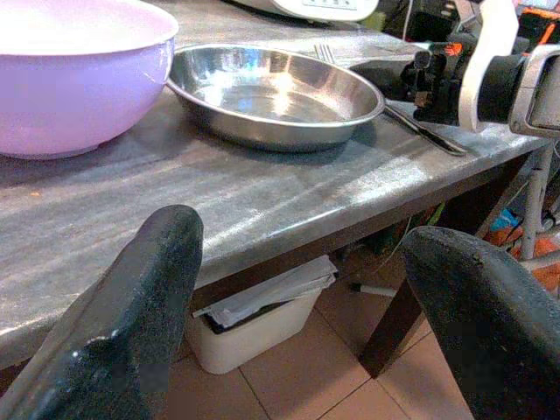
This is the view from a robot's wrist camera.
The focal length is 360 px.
Input: Not the pixel distance, the real one: how far is the surface at column 24, row 293 from the surface at column 136, row 137, in millimetres?
Output: Going straight from the surface at column 24, row 293 to the surface at column 136, row 137 covers 116 mm.
Input: Not the pixel distance, the real one: how far is the surface at column 208, row 199 from the surface at column 347, row 95, in millimetres?
Output: Going straight from the surface at column 208, row 199 to the surface at column 347, row 95 covers 167 mm.
Input: Not the pixel distance, the real one: how far is the surface at column 261, row 226 from the surface at column 441, row 158, in millimetres?
Output: Going straight from the surface at column 261, row 226 to the surface at column 441, row 158 covers 162 mm.
